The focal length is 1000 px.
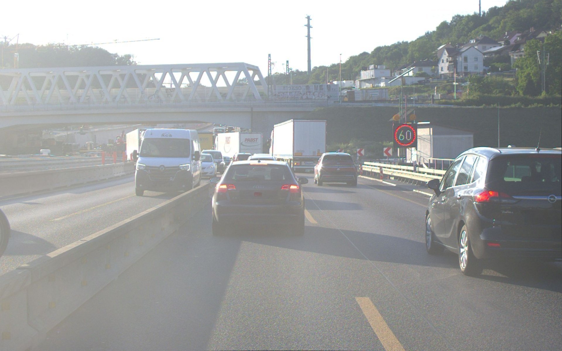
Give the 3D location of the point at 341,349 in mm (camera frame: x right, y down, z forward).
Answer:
(494, 1392, 7927)

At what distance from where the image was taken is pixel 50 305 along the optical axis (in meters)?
8.36

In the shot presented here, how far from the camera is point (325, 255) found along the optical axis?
1541 centimetres

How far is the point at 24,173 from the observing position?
4047 cm

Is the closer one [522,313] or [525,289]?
[522,313]

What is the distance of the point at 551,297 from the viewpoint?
433 inches

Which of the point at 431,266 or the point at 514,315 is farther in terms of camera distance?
the point at 431,266

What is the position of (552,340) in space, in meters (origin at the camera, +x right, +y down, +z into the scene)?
(2.32, 1.42, 8.50)

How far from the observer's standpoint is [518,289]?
1166 centimetres

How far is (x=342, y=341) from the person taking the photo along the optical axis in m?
8.35

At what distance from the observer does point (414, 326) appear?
904 cm

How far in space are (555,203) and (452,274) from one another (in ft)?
7.17

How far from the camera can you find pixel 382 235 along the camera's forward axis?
1930 cm

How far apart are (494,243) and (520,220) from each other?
0.42 m

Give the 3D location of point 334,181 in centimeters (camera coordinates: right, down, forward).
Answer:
(262, 44, 4725)

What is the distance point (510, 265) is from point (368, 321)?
2724mm

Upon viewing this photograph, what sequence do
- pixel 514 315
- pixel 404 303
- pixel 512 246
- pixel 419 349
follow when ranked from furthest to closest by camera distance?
pixel 512 246
pixel 404 303
pixel 514 315
pixel 419 349

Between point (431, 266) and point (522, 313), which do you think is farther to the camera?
point (431, 266)

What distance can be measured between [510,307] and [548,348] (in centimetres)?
220

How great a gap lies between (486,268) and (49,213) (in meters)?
15.3

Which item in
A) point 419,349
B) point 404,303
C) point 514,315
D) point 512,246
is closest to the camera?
point 419,349

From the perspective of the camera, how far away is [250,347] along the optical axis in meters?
7.93

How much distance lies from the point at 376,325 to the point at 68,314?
9.01ft
